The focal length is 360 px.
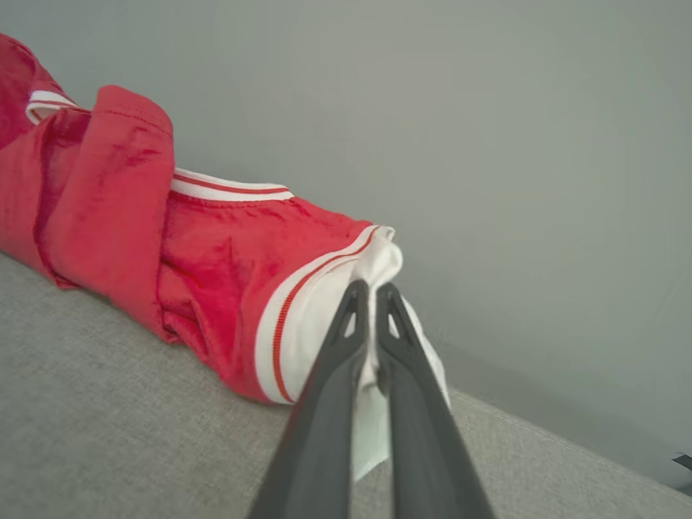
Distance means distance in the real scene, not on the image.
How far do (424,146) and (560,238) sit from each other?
0.144 m

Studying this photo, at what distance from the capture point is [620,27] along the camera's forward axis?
0.661ft

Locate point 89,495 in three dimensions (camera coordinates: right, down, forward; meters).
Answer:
(-0.092, 0.084, 0.125)

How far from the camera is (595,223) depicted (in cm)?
28.0

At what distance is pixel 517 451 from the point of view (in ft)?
0.641

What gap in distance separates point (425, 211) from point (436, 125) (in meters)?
0.082

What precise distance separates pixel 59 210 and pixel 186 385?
0.104 m

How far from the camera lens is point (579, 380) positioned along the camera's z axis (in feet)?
1.269

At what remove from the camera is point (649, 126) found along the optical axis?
225mm

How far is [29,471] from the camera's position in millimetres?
125

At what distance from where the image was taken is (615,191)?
259mm

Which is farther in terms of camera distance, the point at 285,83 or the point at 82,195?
the point at 285,83

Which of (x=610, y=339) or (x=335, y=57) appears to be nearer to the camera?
(x=335, y=57)

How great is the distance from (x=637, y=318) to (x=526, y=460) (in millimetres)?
220

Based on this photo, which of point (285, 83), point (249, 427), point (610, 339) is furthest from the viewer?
point (610, 339)

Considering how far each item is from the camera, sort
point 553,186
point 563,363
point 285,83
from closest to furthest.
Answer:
1. point 553,186
2. point 285,83
3. point 563,363

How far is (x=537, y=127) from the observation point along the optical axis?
0.832ft

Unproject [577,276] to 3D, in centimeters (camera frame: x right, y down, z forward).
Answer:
(21.3, 1.6, 31.6)

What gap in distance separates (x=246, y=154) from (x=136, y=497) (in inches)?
12.53

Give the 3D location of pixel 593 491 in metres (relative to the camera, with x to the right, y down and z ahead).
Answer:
(0.137, 0.129, 0.186)

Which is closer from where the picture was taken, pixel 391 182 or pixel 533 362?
pixel 391 182

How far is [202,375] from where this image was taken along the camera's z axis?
0.555ft

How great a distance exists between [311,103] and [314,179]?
76 mm
